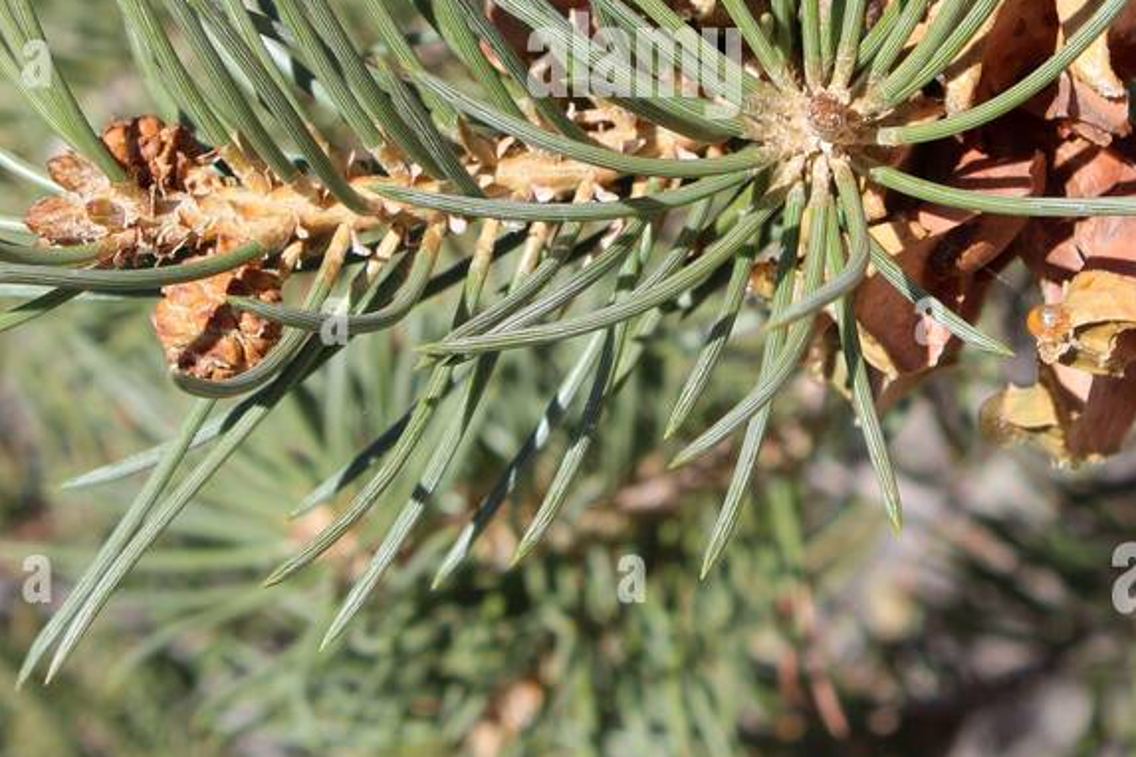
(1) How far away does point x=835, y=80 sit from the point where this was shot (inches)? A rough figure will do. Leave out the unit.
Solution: 10
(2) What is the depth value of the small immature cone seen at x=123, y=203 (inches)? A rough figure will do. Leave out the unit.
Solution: 10
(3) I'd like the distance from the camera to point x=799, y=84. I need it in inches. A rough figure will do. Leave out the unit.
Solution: 10
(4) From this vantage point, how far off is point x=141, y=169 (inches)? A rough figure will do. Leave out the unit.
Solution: 10
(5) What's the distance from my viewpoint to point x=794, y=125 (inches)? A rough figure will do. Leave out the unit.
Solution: 10
